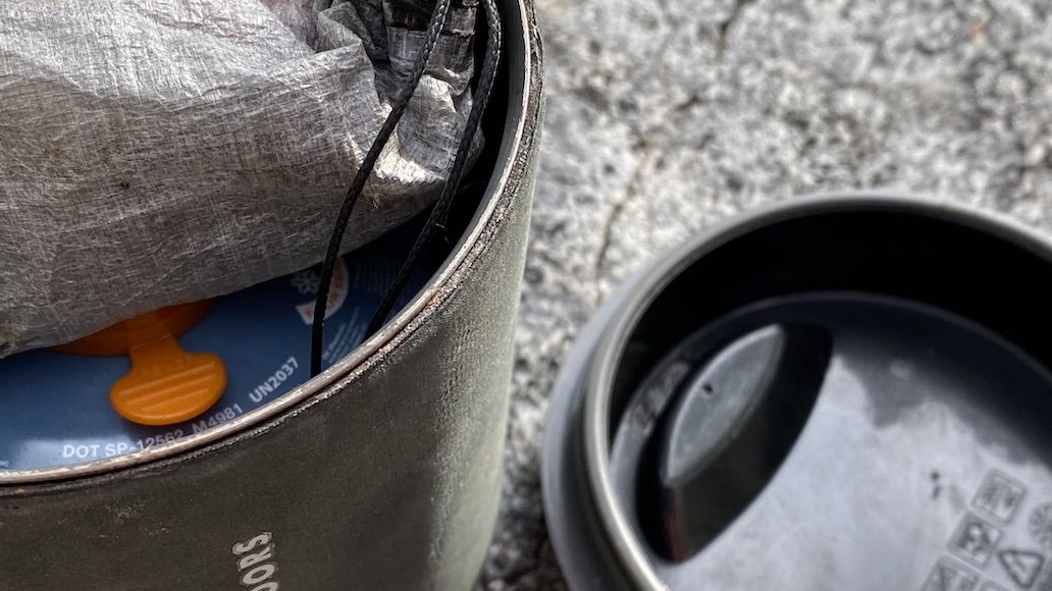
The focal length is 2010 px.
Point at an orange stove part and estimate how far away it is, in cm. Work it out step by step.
Location: (157, 365)
Edge pixels: (94, 330), (216, 399)
Size in the image = √((216 - 94)² + (399 - 330)²) = 140 px
Real size ≈ 1.6 cm
Depth = focal length × real size / size in the image = 2010 × 1.6 / 140 = 23.0 cm
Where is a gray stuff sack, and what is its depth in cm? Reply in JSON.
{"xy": [41, 96], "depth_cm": 20.8}
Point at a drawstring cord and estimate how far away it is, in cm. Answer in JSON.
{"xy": [387, 132], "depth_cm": 20.8}
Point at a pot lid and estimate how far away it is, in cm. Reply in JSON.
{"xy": [893, 505], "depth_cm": 30.5}
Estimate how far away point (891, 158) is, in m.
0.350
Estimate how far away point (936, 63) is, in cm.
36.1
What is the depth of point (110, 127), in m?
0.209
